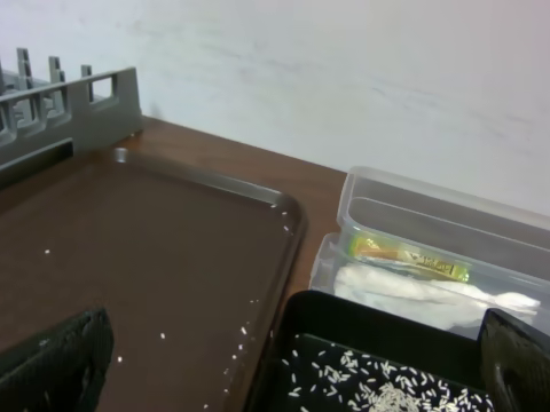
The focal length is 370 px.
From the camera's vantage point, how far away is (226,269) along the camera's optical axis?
1.180 feet

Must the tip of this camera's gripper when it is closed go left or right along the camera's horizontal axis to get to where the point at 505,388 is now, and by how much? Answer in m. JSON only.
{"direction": "right", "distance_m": 0.050}

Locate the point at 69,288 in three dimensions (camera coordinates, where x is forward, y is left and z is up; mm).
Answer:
(308, 167, -68)

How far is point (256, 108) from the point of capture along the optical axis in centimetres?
60.0

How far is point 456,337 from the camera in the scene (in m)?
0.280

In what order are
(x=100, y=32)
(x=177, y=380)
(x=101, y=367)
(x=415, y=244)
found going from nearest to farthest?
(x=101, y=367) → (x=177, y=380) → (x=415, y=244) → (x=100, y=32)

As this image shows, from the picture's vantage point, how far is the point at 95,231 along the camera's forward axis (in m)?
0.374

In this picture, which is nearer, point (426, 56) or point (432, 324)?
point (432, 324)

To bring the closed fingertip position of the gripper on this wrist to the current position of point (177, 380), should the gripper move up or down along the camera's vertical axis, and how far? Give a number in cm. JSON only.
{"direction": "down", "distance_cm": 8.5}

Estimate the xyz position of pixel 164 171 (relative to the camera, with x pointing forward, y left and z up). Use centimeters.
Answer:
(49.7, 14.5, 4.6)

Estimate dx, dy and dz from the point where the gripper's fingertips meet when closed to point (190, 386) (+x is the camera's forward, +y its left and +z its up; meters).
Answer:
(0.160, 0.061, -0.088)

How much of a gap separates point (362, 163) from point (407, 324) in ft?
1.129

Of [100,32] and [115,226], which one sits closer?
[115,226]

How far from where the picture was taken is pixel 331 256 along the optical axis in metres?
0.395

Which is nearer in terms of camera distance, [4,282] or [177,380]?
[177,380]

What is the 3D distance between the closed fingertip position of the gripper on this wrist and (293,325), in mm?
216

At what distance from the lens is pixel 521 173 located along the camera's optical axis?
0.529 metres

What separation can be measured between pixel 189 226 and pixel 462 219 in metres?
0.285

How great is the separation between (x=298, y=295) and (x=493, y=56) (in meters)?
0.426

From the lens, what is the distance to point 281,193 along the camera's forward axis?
477 millimetres

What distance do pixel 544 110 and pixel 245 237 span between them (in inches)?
17.26

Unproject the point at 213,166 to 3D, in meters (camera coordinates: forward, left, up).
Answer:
(0.543, 0.088, 0.057)

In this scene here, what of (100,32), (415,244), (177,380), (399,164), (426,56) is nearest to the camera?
(177,380)

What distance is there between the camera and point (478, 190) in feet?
1.826

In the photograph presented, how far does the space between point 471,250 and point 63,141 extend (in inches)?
18.89

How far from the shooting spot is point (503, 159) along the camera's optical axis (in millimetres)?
528

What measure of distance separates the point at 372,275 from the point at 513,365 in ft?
0.869
